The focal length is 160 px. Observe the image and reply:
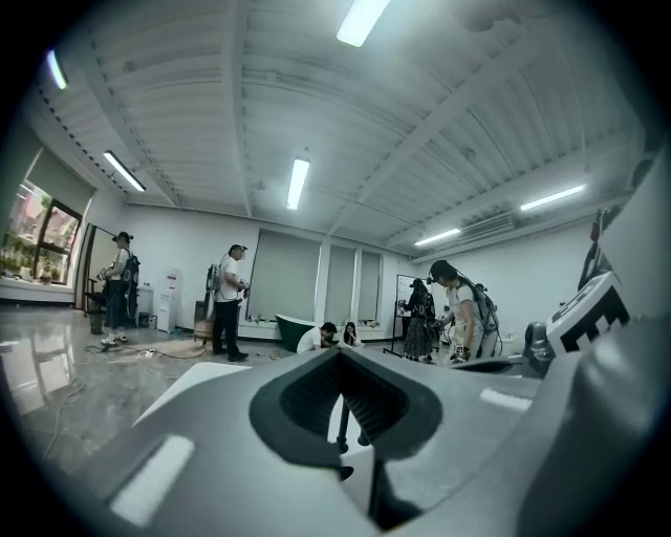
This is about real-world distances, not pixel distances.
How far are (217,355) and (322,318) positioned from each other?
260.5 cm

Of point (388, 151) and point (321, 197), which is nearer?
point (388, 151)

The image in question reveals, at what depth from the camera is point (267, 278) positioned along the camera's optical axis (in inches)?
149.05

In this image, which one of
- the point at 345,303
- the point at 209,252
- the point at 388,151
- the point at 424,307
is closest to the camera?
the point at 388,151

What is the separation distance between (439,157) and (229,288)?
3.71 m

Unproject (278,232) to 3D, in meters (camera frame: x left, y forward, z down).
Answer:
(1.574, 4.012, -0.966)

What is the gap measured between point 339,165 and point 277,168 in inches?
41.01

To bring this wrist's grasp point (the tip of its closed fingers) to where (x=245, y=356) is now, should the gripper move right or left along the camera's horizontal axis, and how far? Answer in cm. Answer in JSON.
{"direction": "left", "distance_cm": 158.1}

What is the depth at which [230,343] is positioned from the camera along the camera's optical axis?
2.10 m

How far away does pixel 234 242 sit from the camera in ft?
11.54

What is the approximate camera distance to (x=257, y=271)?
12.143 feet

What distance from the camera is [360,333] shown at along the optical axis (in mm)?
4405

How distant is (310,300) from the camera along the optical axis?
417.1 centimetres

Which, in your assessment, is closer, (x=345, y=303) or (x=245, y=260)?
(x=245, y=260)

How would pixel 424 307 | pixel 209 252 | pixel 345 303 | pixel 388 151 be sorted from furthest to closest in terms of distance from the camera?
1. pixel 345 303
2. pixel 209 252
3. pixel 424 307
4. pixel 388 151

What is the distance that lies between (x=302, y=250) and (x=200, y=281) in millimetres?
2700

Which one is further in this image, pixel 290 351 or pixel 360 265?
pixel 360 265

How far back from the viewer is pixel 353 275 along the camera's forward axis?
4787mm

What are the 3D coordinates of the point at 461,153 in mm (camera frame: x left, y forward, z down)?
(-1730, 1565, -1601)

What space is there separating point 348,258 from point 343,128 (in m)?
3.53

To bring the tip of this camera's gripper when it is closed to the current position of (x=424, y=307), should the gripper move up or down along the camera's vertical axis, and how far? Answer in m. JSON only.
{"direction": "down", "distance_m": 0.699}

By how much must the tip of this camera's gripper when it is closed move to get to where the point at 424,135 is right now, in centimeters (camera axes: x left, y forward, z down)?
(-99.8, 126.7, -159.8)

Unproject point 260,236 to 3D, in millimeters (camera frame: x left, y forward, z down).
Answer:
(2007, 3848, -836)

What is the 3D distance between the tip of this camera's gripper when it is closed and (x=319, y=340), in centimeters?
282.8

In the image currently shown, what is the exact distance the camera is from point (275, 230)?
13.066 ft

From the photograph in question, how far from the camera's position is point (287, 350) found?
3.11 metres

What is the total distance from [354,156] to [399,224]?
237.8 centimetres
